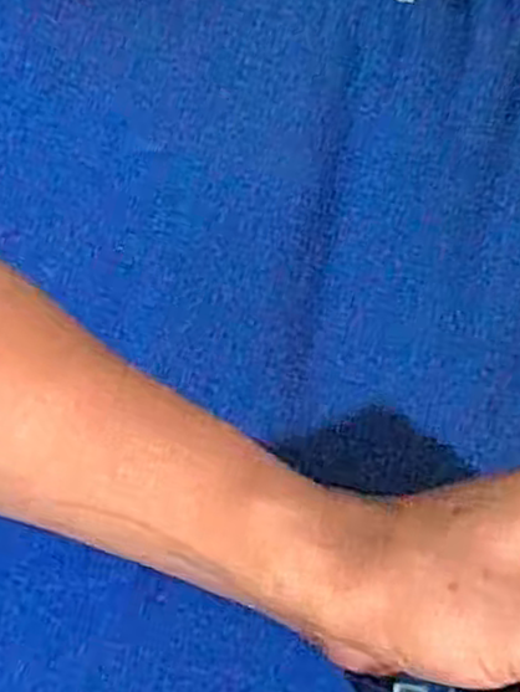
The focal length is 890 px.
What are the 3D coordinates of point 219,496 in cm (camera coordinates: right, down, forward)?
(-1.3, 4.9, 30.2)

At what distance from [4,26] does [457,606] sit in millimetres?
484

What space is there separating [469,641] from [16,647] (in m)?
0.173

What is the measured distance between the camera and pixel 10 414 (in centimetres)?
32.1

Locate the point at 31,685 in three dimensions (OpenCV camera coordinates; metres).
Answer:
(-0.085, 0.124, 0.344)

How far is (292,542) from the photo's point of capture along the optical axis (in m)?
0.291

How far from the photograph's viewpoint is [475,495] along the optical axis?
0.290m

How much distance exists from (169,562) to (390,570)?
0.280ft

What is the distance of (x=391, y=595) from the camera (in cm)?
27.8

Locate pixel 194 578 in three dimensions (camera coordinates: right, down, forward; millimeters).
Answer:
(-23, 82, 326)

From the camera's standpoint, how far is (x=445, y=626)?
27.3 cm

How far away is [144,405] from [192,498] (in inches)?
1.49

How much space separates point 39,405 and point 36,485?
0.095ft

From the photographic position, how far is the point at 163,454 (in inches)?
12.18

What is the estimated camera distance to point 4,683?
34.5cm

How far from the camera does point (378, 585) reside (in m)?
0.279

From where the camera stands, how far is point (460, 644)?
27.2 centimetres
